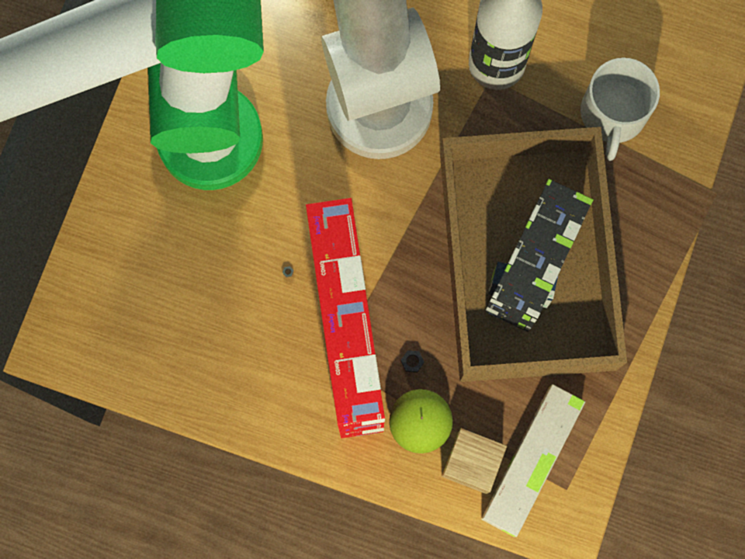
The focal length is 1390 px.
From the viewpoint of this photo, the cube at column 474, row 461 is 5.5 feet away.
The mug at column 620, row 101 lies at roughly 6.0 feet from the camera.
In this photo, of the box at column 539, row 255 and point column 168, row 61, the more distant one is the box at column 539, row 255.
A string stretched from the box at column 539, row 255 to the nut at column 414, row 354 would measure 0.7 feet.
The nut at column 414, row 354 is at a depth of 5.8 feet.
The distance from the camera to point column 361, row 316 is 5.2 feet.
From the viewpoint, point column 323, row 3 is farther than point column 348, row 248 by approximately 0.9 feet.
In camera coordinates, point column 278, row 348 has a depth of 5.8 feet.
